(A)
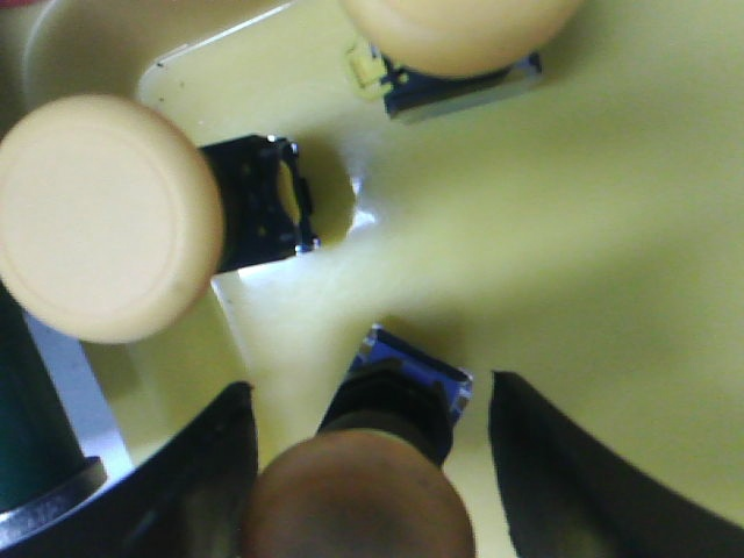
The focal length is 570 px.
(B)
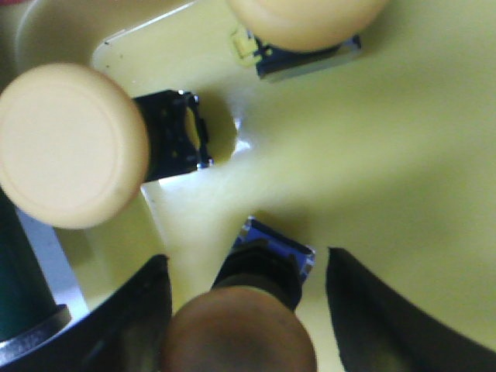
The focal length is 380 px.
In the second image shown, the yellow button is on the left.
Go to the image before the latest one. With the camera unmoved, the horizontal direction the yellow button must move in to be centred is right.
